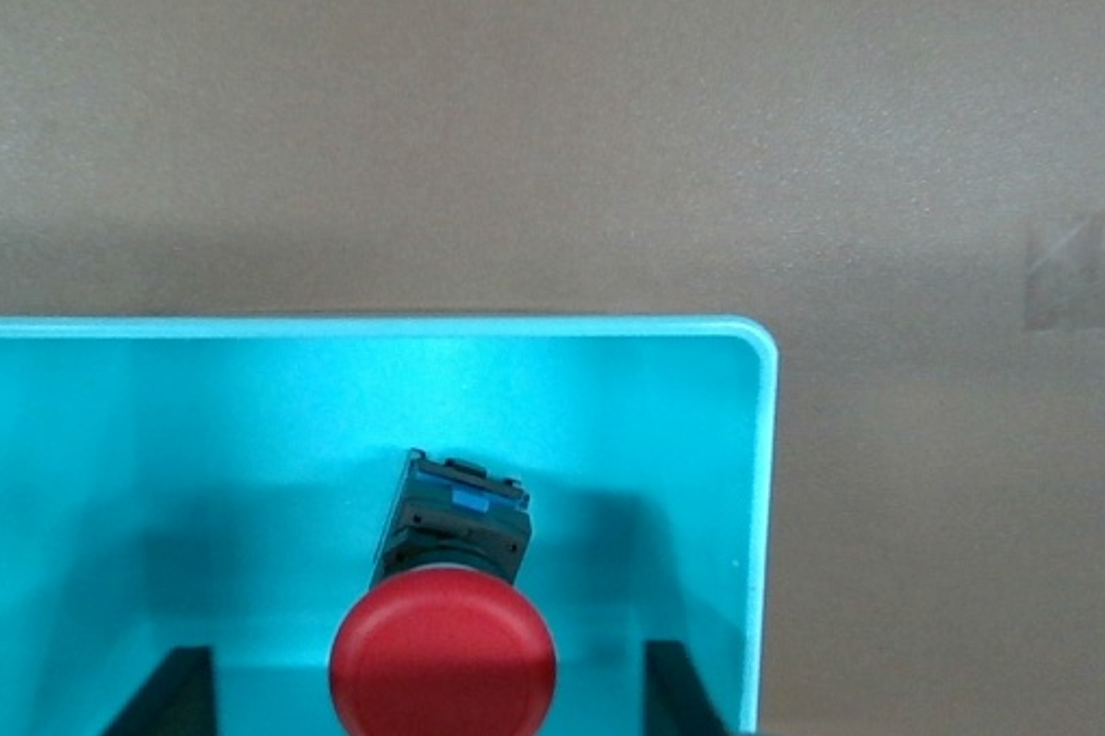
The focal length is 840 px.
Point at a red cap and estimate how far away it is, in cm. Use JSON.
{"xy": [441, 669], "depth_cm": 13.9}
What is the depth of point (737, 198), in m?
0.20
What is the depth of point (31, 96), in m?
0.20
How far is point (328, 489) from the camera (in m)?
0.21
